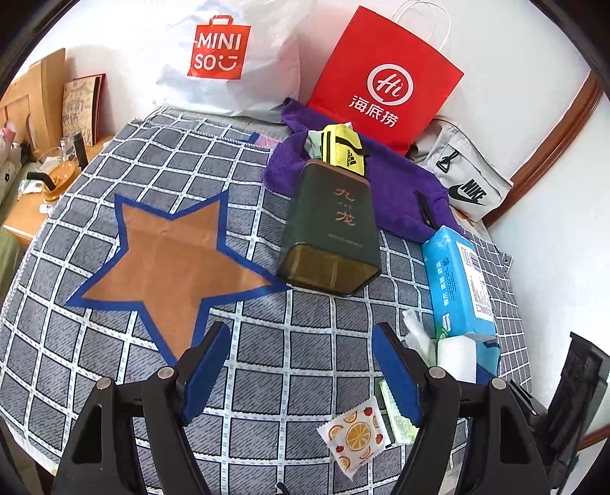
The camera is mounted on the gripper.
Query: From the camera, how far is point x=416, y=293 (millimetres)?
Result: approx. 276 mm
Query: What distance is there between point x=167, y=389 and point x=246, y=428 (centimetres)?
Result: approx. 11.4 cm
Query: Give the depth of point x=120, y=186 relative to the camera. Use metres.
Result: approx. 0.191 m
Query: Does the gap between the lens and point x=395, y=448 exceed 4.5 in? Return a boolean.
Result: true
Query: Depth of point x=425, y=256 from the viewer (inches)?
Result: approx. 12.4 in
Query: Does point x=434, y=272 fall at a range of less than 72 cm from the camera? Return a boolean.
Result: true
